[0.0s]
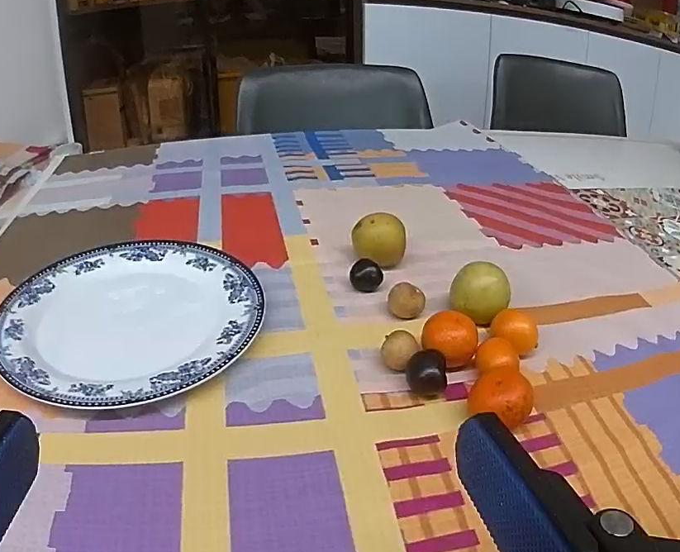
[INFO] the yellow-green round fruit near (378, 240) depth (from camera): 435 millimeters
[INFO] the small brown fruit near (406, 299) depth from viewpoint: 382 millimeters
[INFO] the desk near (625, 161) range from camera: 836 millimeters
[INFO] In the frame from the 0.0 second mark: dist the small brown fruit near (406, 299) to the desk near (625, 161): 711 millimeters
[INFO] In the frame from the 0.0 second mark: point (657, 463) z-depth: 269 millimeters
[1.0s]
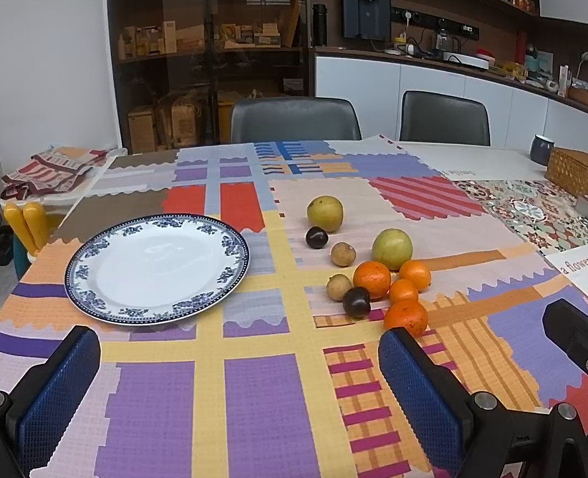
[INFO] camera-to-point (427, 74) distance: 1326 millimeters
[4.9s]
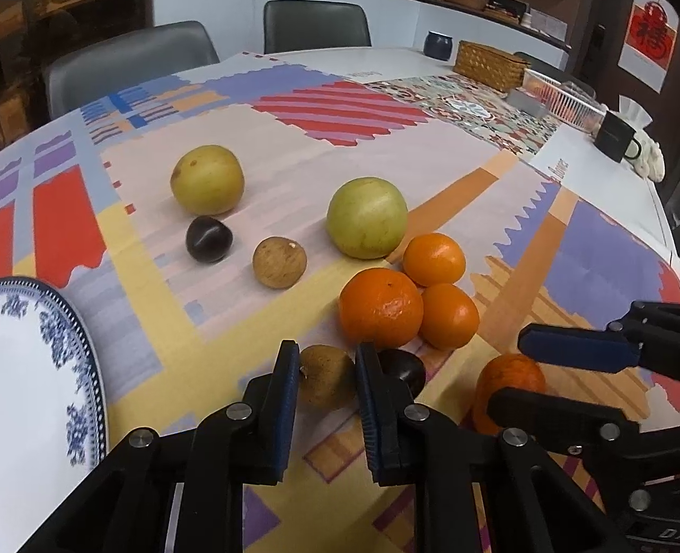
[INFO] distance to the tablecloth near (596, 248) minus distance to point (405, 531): 148 millimeters
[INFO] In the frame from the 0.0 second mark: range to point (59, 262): 412 millimeters
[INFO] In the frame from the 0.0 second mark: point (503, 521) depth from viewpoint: 89 millimeters
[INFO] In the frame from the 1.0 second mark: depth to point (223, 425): 217 millimeters
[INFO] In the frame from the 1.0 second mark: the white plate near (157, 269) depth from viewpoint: 365 millimeters
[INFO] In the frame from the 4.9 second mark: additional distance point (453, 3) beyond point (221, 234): 1125 millimeters
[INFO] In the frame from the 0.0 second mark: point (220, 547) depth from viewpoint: 220 millimeters
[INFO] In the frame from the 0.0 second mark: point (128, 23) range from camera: 1228 millimeters
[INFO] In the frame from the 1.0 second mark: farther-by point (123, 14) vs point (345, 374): 814 millimeters
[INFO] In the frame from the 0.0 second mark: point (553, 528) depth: 72 millimeters
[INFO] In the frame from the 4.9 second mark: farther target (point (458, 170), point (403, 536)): point (458, 170)
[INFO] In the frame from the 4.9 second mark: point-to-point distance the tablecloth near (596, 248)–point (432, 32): 871 millimeters
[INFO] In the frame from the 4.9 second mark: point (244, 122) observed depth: 318 millimeters
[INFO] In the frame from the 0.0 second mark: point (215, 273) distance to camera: 420 millimeters
